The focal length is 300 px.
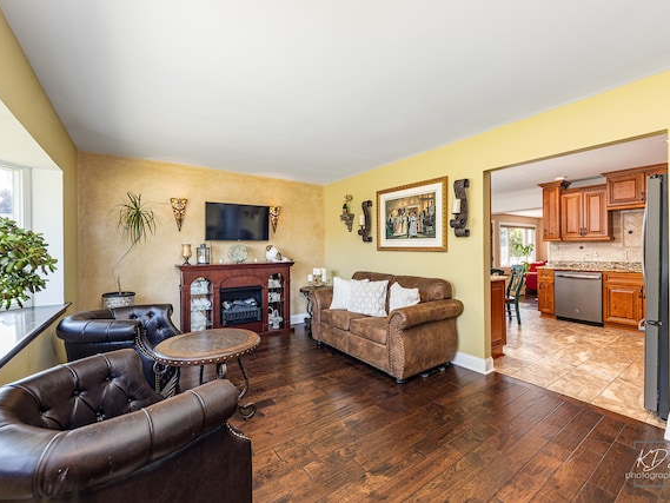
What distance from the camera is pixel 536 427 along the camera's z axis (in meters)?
2.17

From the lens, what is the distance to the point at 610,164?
4.28 meters

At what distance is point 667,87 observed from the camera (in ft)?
6.68

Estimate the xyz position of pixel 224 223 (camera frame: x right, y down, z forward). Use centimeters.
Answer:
(-163, -41, 439)

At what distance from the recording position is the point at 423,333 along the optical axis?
2.96m

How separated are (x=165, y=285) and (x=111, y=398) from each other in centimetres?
302

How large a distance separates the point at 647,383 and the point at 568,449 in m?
1.00

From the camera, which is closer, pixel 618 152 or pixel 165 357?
pixel 165 357

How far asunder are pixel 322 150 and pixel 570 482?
3.47 m

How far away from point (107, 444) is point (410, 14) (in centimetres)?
211

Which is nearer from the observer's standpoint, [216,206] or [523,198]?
[216,206]

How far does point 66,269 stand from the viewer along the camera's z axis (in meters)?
2.76

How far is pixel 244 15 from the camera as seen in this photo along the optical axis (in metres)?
1.54

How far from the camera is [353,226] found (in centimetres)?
490

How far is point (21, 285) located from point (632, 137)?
3.83m

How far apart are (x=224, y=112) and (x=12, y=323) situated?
83.8 inches

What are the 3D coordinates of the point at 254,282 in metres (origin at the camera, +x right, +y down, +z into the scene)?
(-1.19, 0.45, 4.44)

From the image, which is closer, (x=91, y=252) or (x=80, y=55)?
(x=80, y=55)

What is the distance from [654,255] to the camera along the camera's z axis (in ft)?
7.36

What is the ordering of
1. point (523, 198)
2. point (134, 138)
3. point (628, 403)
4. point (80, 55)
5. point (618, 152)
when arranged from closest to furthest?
1. point (80, 55)
2. point (628, 403)
3. point (134, 138)
4. point (618, 152)
5. point (523, 198)

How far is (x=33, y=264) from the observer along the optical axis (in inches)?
54.8

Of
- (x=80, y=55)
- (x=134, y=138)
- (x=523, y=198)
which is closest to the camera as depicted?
(x=80, y=55)

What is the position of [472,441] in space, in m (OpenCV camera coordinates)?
(0.92, 1.27, 2.02)
